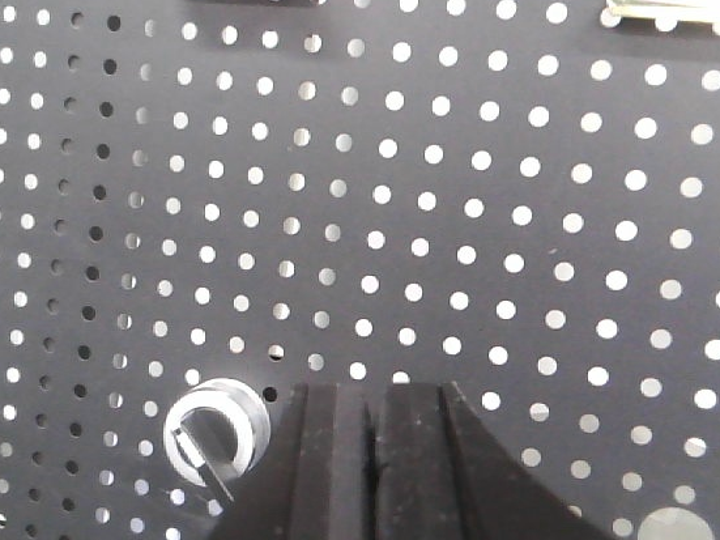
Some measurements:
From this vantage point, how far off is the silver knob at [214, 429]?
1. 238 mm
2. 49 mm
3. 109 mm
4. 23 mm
1
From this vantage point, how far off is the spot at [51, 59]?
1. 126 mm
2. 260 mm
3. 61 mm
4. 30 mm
2
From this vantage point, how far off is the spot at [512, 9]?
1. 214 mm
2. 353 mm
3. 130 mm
1
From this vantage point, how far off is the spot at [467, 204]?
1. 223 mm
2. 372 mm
1
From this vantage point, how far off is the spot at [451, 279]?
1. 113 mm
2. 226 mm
2
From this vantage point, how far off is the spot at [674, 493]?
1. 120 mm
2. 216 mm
2
